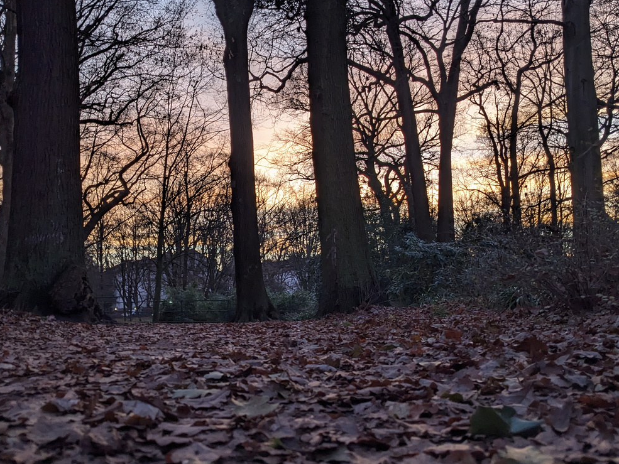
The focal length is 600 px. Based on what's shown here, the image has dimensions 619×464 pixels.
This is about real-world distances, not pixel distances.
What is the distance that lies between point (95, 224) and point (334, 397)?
1729 cm

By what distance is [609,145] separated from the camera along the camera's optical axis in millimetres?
16379

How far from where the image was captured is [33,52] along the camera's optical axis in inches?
300

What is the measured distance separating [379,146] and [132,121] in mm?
10294

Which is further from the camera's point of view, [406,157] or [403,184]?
[403,184]

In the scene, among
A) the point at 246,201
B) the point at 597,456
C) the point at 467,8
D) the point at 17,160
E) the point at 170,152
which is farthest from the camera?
the point at 170,152

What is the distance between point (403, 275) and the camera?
43.6 ft

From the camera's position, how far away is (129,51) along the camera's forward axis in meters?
16.7

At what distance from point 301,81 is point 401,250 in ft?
17.7

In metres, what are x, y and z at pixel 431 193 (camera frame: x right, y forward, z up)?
(5.33, 26.40, 1.69)

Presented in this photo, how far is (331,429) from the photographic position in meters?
2.31

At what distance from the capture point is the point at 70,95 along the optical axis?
7800 millimetres

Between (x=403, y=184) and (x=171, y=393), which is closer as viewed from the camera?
(x=171, y=393)

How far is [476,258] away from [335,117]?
3.37m

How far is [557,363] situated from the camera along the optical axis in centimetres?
328

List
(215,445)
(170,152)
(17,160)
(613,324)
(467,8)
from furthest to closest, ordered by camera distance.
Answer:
(170,152), (467,8), (17,160), (613,324), (215,445)

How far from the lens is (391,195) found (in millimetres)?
26625

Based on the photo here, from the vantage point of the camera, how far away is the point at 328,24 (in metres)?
10.6

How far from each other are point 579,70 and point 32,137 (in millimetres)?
8279

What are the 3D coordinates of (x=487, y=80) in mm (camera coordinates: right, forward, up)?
(6123, 20683, 5248)

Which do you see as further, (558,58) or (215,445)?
(558,58)

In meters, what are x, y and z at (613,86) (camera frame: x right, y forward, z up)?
(9.94, 19.72, 4.76)

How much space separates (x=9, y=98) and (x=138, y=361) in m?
5.81
